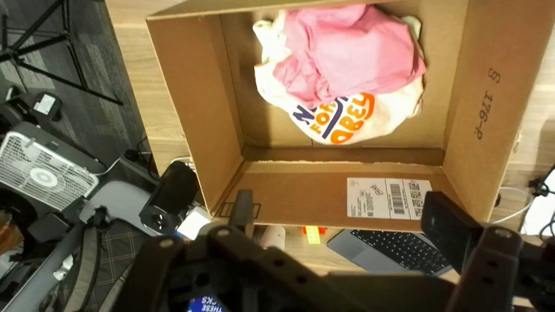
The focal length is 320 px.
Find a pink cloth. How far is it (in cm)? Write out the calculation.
Position in the image: (355, 56)
Edges: (277, 64), (412, 37)
Apparent span = sqrt((412 - 277)^2 + (64 - 37)^2) = 138 px
Actual span: about 24.2 cm
Distance = focal length * actual span / apparent span = 320 * 24.2 / 138 = 56.1 cm
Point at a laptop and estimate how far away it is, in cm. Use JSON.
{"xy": [384, 251], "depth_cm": 90.7}
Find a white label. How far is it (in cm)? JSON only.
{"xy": [382, 198], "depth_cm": 57.9}
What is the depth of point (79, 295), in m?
1.303
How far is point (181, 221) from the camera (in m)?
0.809
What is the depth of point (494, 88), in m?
0.445
